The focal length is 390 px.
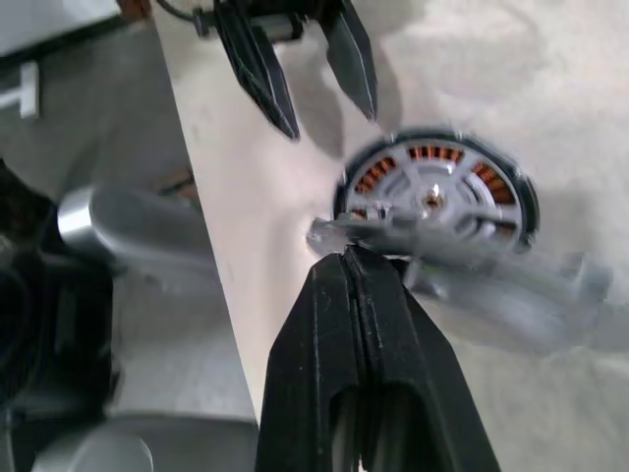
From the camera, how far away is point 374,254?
8.8 centimetres

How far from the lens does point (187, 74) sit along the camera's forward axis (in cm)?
28.8

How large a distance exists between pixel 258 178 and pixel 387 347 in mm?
193

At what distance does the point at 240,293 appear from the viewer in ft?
0.706

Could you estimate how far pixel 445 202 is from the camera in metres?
0.197

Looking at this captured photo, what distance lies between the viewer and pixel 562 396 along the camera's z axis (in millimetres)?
168

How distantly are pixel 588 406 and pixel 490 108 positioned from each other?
167 millimetres

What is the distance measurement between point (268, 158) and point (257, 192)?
0.024m

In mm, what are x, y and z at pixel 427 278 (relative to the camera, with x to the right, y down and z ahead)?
(28, 10, 91)

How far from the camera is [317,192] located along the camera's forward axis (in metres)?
0.229

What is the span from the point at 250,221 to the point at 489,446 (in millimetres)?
190

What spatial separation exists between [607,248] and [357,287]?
18.2cm

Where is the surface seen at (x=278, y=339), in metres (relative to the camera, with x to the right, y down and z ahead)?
(-0.005, 0.018, 0.067)

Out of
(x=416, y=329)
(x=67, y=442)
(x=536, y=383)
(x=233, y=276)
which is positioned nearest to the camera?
(x=416, y=329)

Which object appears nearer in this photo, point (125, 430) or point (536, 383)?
point (536, 383)

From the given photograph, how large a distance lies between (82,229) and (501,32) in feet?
1.239

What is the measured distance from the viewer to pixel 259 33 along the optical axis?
20.2cm

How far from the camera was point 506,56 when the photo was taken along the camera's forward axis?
0.820ft

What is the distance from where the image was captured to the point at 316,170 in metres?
0.235

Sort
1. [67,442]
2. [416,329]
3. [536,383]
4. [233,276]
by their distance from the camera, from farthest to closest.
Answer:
[67,442] → [233,276] → [536,383] → [416,329]

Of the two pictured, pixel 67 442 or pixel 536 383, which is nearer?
pixel 536 383

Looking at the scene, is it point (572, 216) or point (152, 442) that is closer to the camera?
point (572, 216)

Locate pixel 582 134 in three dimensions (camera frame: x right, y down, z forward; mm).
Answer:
(155, -58, 219)
